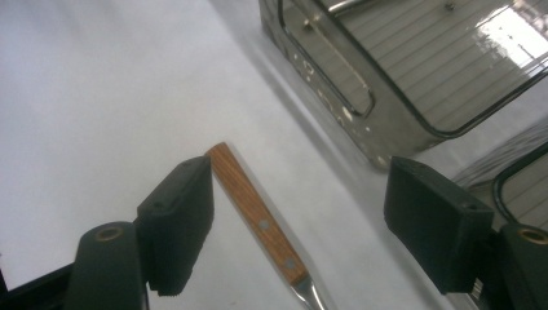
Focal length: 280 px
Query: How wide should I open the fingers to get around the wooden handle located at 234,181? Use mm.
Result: 14 millimetres
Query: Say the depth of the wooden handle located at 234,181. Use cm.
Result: 17.9 centimetres
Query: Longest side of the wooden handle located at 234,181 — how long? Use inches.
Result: 3.8 inches
